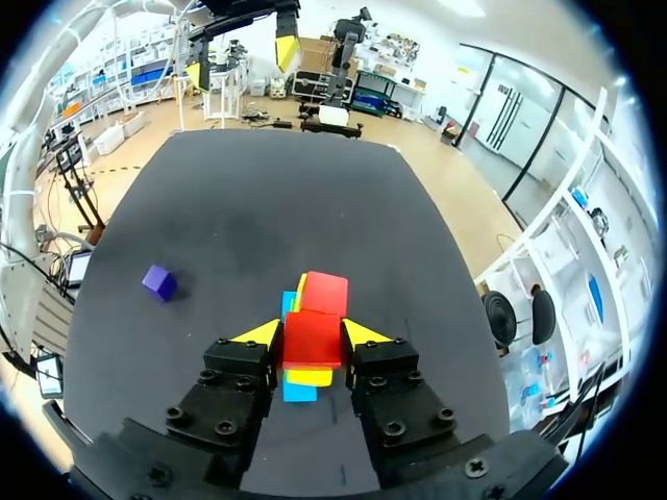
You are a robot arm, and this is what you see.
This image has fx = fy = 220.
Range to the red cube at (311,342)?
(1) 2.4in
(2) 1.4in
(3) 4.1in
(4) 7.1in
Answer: (3) 4.1in
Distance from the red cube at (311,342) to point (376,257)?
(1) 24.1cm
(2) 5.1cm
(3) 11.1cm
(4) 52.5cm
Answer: (1) 24.1cm
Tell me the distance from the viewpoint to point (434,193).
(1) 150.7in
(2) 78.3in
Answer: (2) 78.3in
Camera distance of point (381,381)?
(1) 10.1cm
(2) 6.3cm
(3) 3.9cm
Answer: (2) 6.3cm
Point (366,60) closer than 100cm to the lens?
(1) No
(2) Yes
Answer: (1) No
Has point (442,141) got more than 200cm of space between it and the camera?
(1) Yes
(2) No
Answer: (1) Yes
